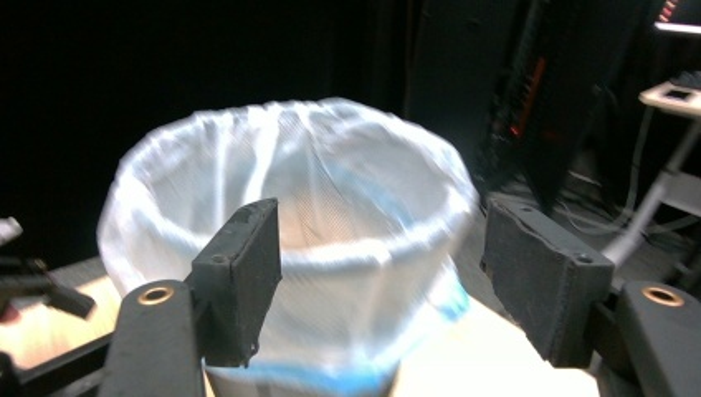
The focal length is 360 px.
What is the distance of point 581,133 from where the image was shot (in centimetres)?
145.6

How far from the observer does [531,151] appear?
200.9cm

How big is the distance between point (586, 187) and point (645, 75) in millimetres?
663

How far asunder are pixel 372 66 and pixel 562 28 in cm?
99.4

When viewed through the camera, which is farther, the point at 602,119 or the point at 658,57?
the point at 602,119

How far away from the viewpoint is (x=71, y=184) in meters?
1.064

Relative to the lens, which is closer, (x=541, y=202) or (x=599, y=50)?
(x=599, y=50)

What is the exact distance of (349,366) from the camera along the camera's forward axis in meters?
0.204

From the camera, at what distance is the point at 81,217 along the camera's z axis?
44.38 inches

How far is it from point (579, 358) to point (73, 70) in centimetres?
122.3

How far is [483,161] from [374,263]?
6.168 ft

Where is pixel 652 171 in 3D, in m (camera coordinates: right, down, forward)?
(1.417, -0.132, 1.662)

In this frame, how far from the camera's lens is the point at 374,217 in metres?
0.382

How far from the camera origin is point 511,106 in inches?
78.90

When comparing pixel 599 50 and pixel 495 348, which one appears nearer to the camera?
pixel 495 348

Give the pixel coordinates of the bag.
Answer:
(329, 247)

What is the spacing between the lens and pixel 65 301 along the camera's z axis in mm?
342

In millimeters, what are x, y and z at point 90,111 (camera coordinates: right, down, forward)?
(-734, -249, 1009)
